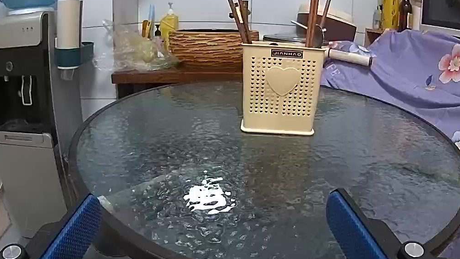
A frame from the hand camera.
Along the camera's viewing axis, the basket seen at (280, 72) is 45.1 centimeters out.
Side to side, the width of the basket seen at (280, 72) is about 12.9 centimeters.
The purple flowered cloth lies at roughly 77.1 centimeters from the camera.
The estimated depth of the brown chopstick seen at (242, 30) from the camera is 49.0 centimeters.
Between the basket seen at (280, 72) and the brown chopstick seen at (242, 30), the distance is 10.7 centimeters.
